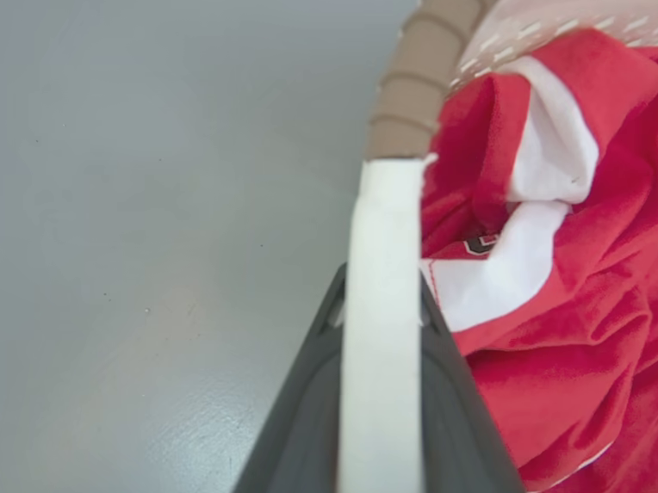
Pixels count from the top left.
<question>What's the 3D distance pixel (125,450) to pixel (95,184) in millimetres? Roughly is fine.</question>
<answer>The distance from pixel (125,450) to pixel (95,184) is 127 millimeters.</answer>
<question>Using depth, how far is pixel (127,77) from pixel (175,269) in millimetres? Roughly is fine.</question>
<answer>The actual distance between pixel (127,77) and pixel (175,269) is close to 87 millimeters.</answer>
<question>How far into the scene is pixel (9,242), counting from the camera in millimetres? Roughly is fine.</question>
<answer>Along the camera's viewing axis, pixel (9,242) is 191 millimeters out.</answer>
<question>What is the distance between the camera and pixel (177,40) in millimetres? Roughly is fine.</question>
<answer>From the lens, pixel (177,40) is about 192 millimeters away.</answer>
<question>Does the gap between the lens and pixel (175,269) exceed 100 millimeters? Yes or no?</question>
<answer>Yes.</answer>
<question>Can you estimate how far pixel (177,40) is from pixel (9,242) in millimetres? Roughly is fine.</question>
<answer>A string stretched from pixel (9,242) to pixel (177,40) would measure 115 millimeters.</answer>
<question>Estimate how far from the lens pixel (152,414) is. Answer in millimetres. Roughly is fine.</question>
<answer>The estimated depth of pixel (152,414) from the camera is 208 millimeters.</answer>
